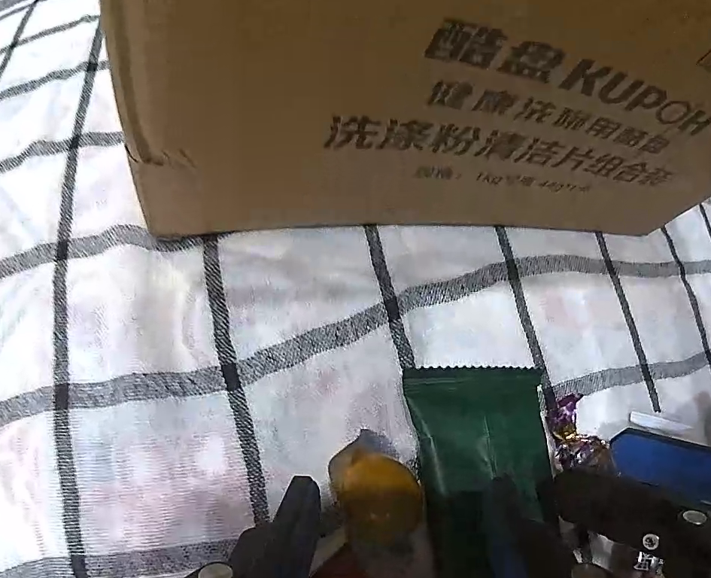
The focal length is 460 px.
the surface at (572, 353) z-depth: 17.1 centimetres.
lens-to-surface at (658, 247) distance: 21.4 centimetres.
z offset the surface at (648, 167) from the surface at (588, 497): 3.4 centimetres.
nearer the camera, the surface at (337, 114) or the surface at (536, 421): The surface at (337, 114).
